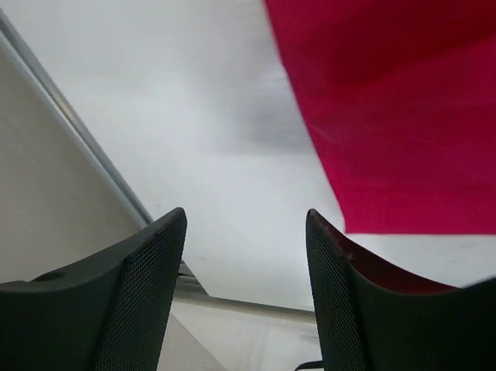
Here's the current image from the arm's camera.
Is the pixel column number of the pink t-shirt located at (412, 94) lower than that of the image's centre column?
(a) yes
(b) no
b
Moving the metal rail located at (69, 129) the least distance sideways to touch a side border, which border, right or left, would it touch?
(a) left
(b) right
a
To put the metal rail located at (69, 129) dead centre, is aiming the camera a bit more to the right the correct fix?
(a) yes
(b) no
b
